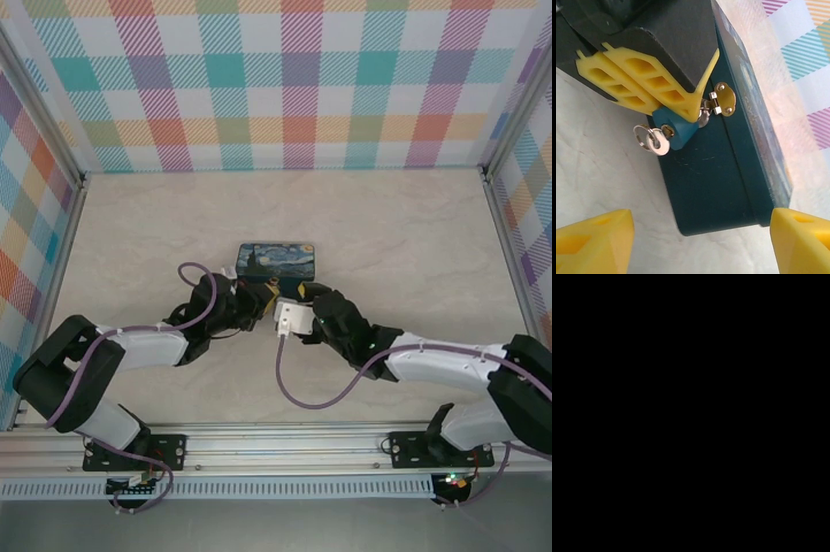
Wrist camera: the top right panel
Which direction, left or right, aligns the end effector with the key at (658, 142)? Left, judging by the image.
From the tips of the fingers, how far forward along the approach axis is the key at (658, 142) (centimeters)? 3.3 cm forward.
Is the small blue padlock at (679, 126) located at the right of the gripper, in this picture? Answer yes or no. No.
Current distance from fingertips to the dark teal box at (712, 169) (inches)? That's about 2.3 in.
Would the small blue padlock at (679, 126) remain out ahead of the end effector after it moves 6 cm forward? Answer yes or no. No.
